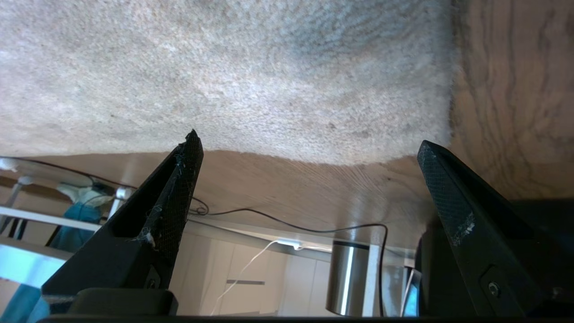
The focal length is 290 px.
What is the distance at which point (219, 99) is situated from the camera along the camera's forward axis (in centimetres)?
25.5

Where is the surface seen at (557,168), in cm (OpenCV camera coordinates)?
(28.2, 0.1, 29.9)

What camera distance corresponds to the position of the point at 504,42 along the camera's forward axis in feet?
0.530

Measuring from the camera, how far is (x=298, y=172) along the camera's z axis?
1.526 ft

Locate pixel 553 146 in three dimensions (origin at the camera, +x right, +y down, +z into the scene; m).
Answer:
(0.243, -0.019, 0.261)

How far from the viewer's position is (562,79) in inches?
7.18

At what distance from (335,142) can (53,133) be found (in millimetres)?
497

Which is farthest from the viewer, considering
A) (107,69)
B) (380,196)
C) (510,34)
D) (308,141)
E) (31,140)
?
(31,140)

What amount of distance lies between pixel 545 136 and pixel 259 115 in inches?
9.85

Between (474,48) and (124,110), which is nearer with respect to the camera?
(474,48)

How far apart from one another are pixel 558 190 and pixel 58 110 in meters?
0.624

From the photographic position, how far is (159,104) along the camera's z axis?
0.289 m

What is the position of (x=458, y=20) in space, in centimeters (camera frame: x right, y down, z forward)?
(9.0, -7.8, 15.1)

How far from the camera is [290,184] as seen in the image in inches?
21.48

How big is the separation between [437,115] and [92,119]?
40.0cm

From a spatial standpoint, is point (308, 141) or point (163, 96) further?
point (308, 141)

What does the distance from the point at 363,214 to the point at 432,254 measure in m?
0.254

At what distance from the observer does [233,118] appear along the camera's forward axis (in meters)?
0.284

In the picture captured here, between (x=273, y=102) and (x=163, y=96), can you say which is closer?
(x=273, y=102)

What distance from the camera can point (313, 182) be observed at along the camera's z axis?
19.94 inches

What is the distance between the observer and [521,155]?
0.284 m

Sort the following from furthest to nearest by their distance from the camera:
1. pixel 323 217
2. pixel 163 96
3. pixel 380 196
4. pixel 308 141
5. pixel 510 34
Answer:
pixel 323 217, pixel 380 196, pixel 308 141, pixel 163 96, pixel 510 34

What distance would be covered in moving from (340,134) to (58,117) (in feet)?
1.265
